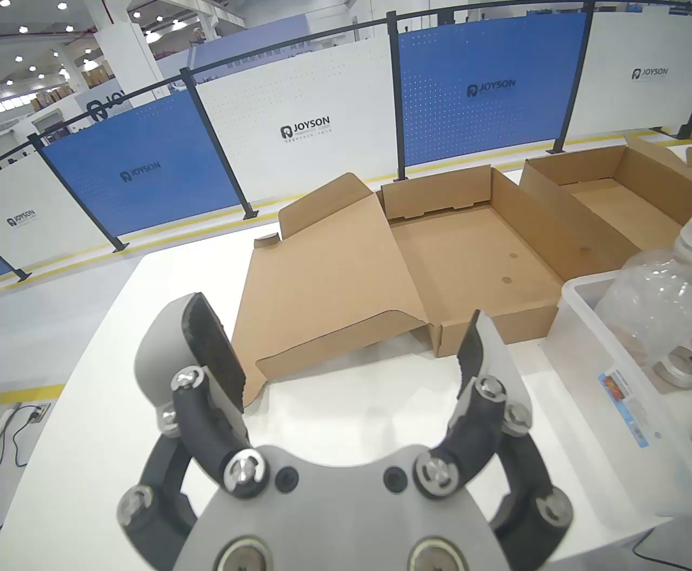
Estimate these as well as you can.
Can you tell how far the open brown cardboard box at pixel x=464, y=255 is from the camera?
0.409 meters
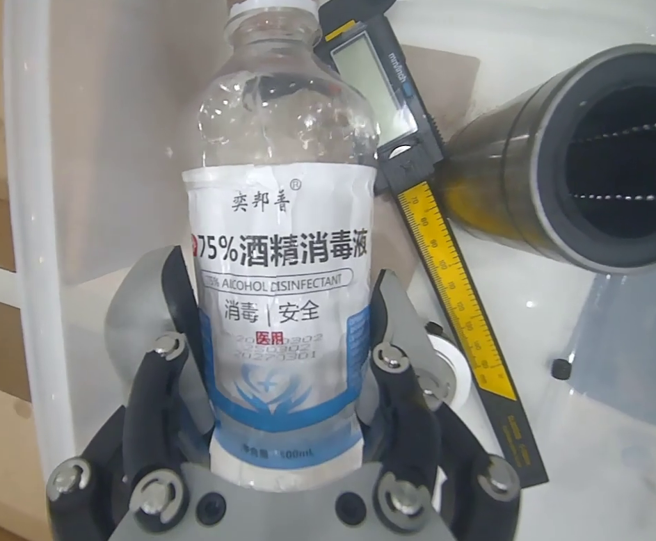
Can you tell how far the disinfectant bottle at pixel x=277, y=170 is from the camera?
0.082 meters
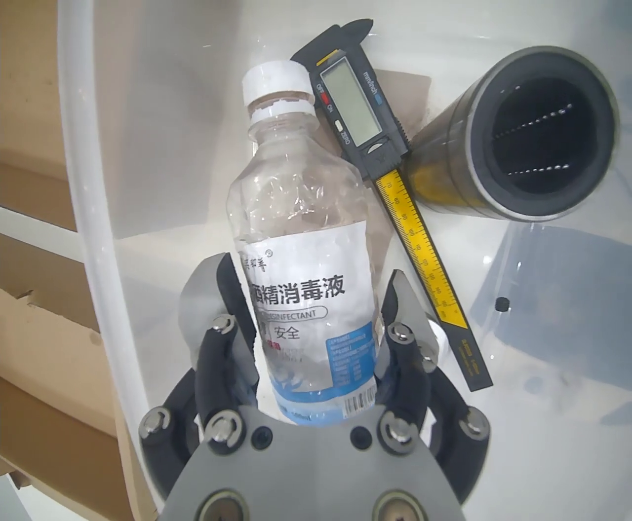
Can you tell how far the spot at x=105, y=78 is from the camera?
0.144 meters
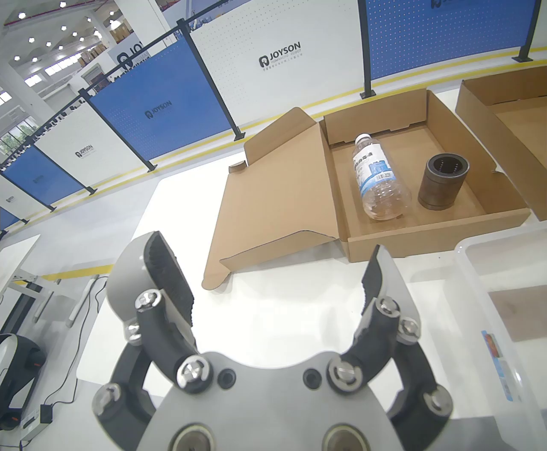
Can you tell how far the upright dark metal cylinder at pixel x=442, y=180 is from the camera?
0.263 meters
